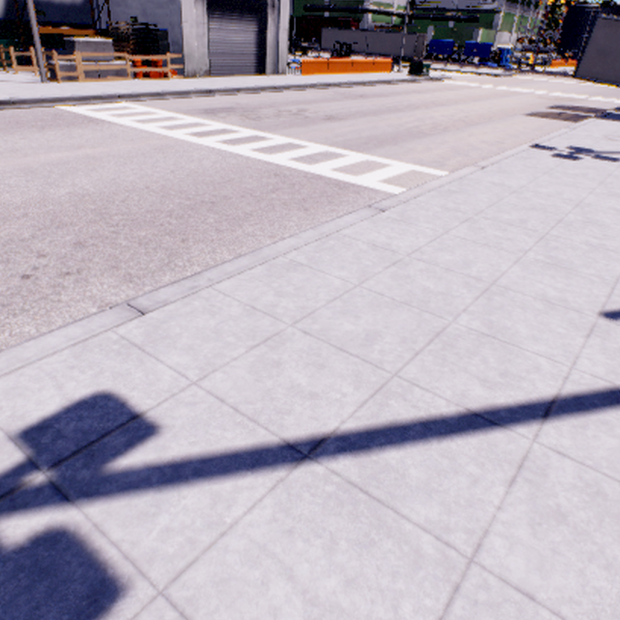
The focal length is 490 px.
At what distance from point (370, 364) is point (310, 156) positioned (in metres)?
9.92

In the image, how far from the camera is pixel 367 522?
123 inches

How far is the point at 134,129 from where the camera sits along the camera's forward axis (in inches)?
595

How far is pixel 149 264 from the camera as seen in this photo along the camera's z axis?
6.80 m

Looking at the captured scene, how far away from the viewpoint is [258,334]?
16.2 ft

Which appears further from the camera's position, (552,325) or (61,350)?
(552,325)

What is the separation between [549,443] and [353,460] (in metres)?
1.59

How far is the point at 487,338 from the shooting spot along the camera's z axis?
5142 mm

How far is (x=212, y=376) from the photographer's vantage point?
4.30 m

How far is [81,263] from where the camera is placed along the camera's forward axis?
22.0ft

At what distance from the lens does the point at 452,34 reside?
79.5m

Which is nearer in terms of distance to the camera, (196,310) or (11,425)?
(11,425)

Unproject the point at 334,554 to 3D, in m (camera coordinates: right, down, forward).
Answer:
(0.14, 1.46, 2.92)

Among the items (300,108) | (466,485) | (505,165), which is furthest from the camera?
(300,108)

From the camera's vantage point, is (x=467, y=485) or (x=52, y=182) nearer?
(x=467, y=485)

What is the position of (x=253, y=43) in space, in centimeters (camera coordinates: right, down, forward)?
(-362, -1719, 3100)

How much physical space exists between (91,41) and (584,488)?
88.7 ft

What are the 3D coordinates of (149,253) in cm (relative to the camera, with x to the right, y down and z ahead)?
(-236, -83, 711)

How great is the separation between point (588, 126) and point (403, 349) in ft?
66.9

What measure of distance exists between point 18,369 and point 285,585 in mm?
3003

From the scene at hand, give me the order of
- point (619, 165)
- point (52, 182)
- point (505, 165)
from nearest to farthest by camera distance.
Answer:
1. point (52, 182)
2. point (505, 165)
3. point (619, 165)

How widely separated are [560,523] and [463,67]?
71.9 m

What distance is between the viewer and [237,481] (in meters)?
3.33
